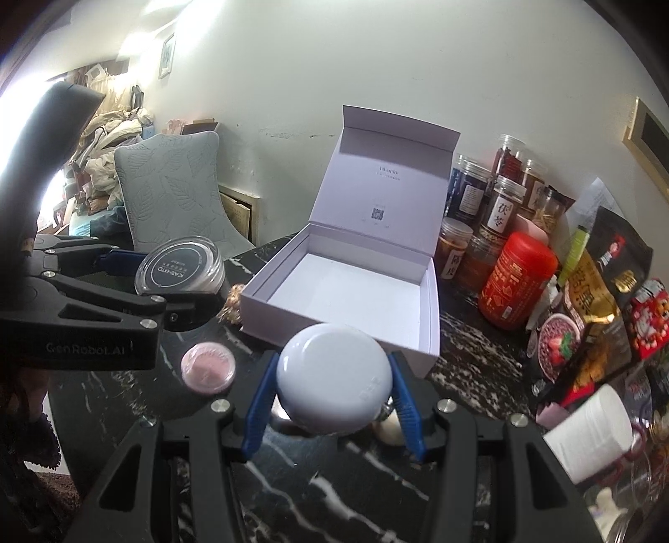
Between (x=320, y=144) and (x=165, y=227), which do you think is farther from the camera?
(x=165, y=227)

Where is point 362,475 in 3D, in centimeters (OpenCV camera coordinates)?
(2.7, 16.5, 18.3)

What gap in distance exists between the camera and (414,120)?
372 millimetres

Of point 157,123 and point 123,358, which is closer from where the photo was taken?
point 123,358

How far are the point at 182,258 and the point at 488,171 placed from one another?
0.475m

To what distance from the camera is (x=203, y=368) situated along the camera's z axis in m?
0.213

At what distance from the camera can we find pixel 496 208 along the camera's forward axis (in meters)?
0.363

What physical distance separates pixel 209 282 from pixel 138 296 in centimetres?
5.3

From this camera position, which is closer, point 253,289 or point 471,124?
point 253,289

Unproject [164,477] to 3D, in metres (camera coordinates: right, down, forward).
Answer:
(-0.048, 0.054, 0.047)

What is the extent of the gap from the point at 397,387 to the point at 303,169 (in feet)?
2.576

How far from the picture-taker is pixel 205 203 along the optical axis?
2.779ft

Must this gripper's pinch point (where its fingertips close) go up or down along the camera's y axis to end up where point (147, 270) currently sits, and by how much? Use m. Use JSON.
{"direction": "up", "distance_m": 0.049}

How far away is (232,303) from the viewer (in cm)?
28.1

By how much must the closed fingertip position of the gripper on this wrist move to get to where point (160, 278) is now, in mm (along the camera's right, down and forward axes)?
(-111, -43, 9)

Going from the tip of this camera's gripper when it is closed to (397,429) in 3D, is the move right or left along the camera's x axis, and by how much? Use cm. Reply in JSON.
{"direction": "right", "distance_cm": 5.3}

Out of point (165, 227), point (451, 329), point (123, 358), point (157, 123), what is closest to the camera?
point (123, 358)

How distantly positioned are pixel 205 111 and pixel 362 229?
118.2 centimetres

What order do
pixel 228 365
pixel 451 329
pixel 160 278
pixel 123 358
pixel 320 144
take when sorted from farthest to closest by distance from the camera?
pixel 320 144 → pixel 451 329 → pixel 228 365 → pixel 160 278 → pixel 123 358

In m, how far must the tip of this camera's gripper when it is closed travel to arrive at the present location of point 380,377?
0.037

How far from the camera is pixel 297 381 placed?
0.091 m

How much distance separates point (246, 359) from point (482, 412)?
0.284m

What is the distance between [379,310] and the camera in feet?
1.195

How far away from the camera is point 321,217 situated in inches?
17.01

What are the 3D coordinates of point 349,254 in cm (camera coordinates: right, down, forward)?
(3.0, -6.0, 44.4)

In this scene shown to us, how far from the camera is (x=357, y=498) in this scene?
0.541 ft

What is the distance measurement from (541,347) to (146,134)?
2.518 meters
